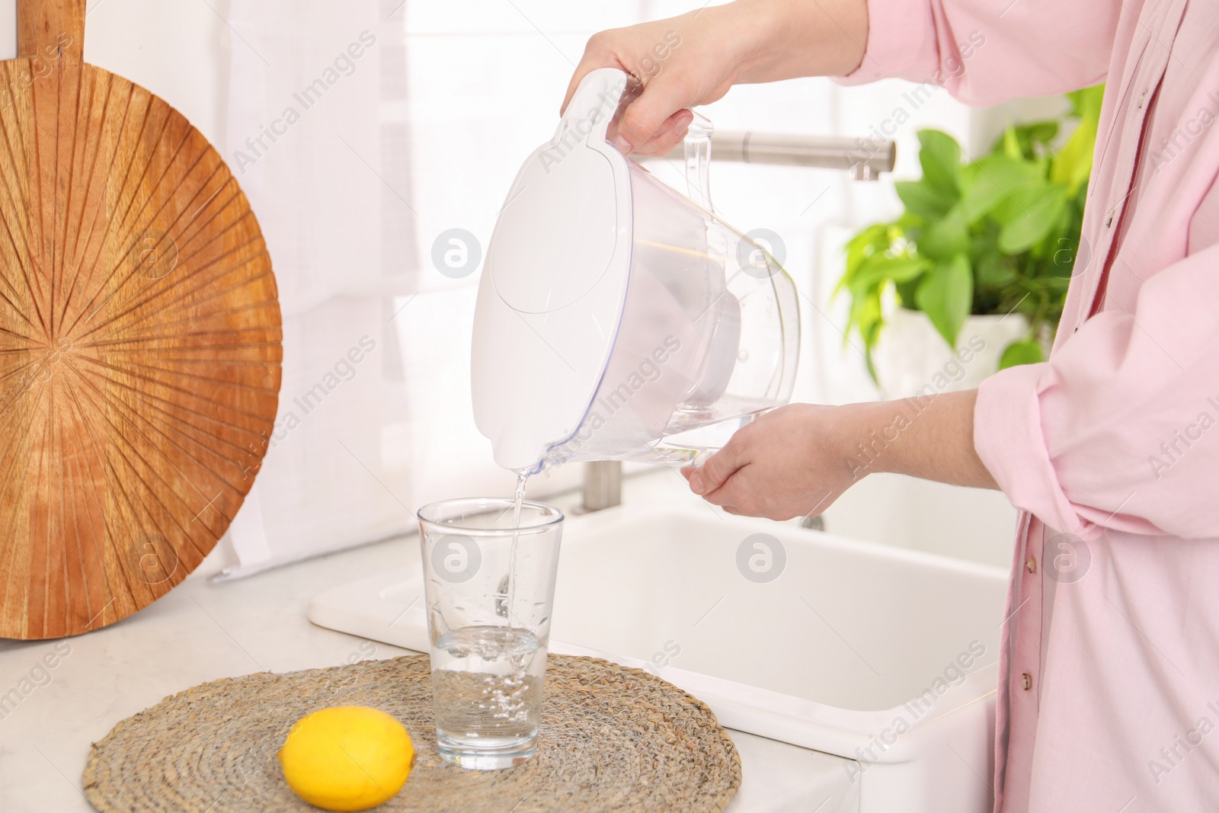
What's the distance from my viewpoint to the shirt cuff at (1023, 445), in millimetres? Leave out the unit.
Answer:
985
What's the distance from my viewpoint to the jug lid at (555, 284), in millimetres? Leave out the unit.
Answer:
1008
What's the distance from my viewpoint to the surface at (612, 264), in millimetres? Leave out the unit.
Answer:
997
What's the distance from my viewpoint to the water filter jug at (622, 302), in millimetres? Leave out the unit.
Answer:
990
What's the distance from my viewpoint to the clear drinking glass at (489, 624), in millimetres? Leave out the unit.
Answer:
1028
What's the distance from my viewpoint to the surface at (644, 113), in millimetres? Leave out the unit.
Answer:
1135
